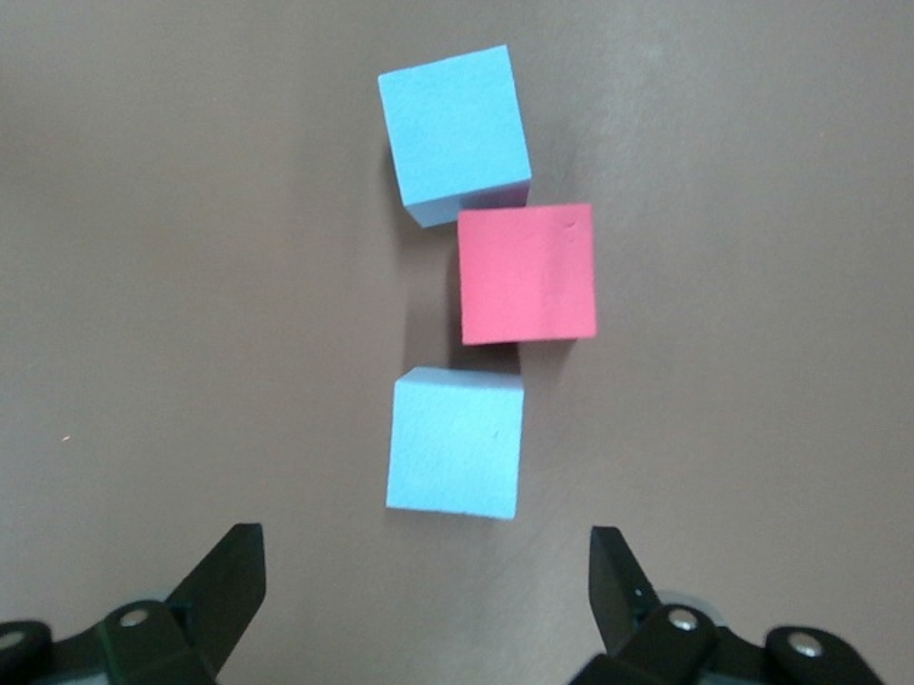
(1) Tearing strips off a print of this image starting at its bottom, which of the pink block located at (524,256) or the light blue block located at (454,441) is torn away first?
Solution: The light blue block.
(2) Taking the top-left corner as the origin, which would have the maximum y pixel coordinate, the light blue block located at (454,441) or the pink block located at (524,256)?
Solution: The light blue block.
